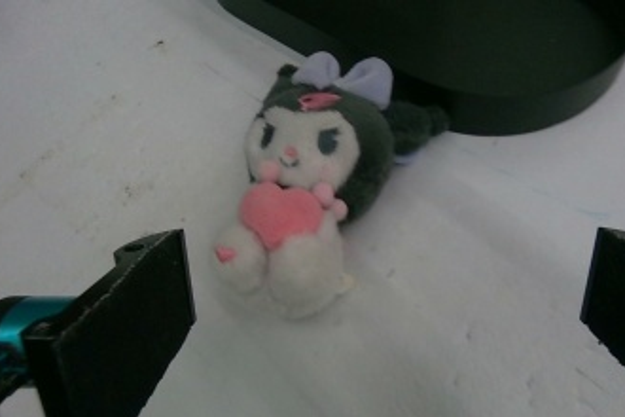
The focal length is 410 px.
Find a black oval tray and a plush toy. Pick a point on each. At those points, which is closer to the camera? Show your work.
Black oval tray: pixel (499, 57), depth ≈ 23.3 cm
Plush toy: pixel (302, 203), depth ≈ 15.1 cm
Depths: 15.1 < 23.3
Closer to the camera: plush toy
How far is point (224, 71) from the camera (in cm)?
25.8
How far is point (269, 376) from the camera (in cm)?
17.7
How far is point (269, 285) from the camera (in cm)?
14.9
